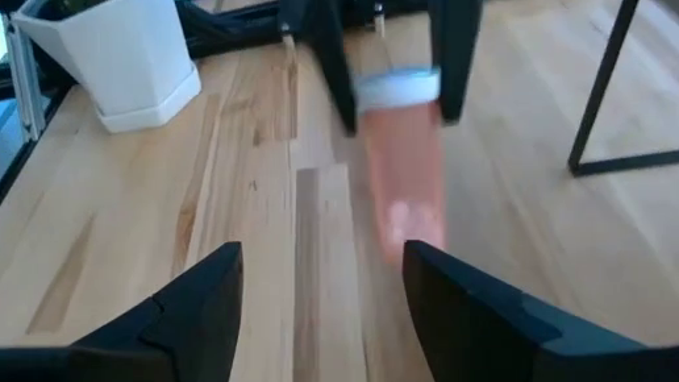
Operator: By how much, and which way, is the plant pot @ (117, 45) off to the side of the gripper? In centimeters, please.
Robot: 16.8 left
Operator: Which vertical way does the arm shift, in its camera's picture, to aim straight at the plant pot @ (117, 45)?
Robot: up
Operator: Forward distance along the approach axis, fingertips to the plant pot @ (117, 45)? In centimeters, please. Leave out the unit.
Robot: 31.4
